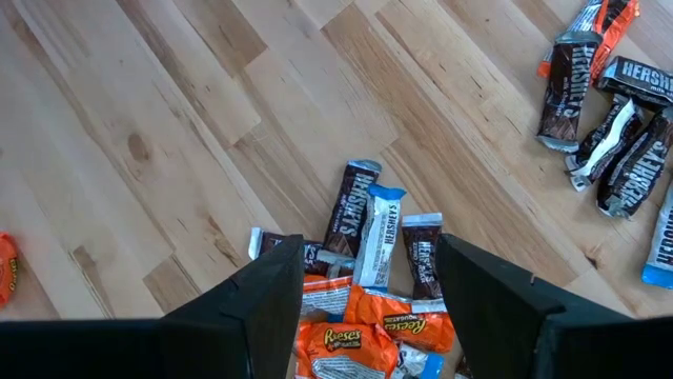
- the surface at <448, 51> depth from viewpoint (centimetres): 28
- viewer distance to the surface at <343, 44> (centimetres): 30
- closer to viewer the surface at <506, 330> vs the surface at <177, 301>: surface at <506, 330>
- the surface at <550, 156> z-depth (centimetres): 27
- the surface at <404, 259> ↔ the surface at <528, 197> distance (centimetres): 11
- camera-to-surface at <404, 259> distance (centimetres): 28
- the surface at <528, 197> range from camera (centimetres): 27
